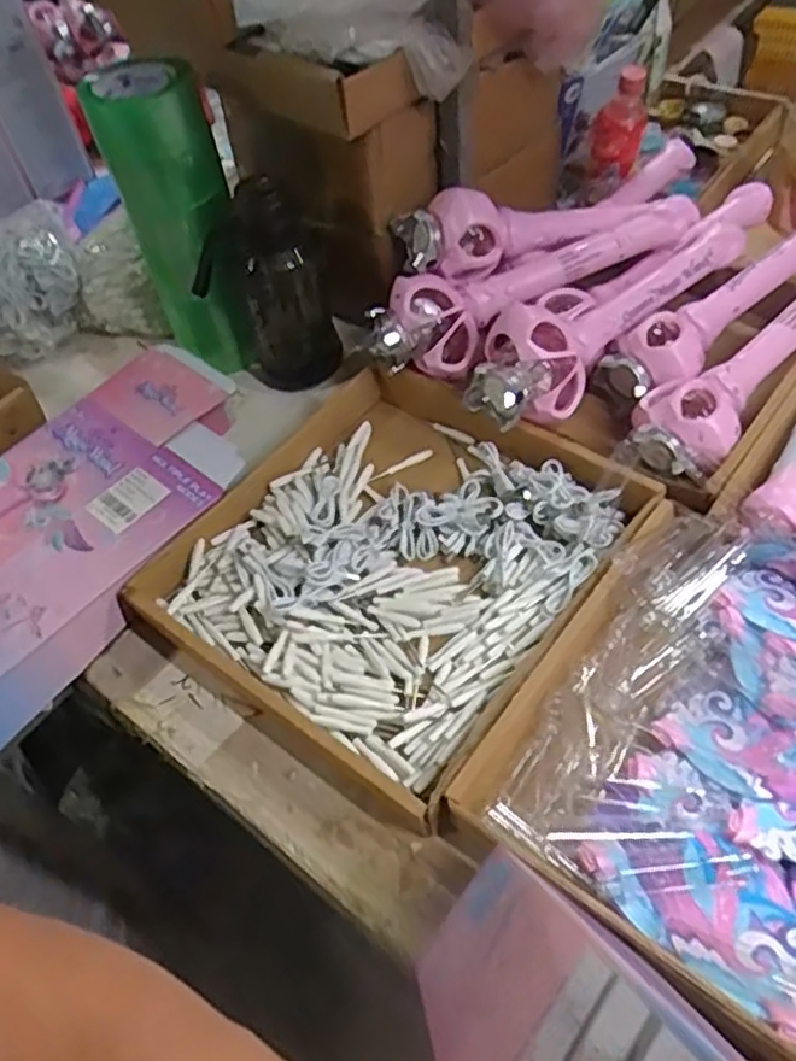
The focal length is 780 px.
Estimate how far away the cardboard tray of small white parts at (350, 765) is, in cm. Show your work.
Edges: (552, 433), (309, 770)
True size ≈ 38.4 cm
Size in pixels = sqrt((552 - 309)^2 + (770 - 433)^2) = 415 px
Depth = focal length * true size / size in pixels = 780 * 38.4 / 415 = 72.2 cm
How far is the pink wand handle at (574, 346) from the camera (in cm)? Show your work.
Edges: (507, 426), (722, 224)
True size ≈ 30.5 cm
Size in pixels = sqrt((722 - 507)^2 + (426 - 224)^2) = 295 px
Depth = focal length * true size / size in pixels = 780 * 30.5 / 295 = 80.6 cm
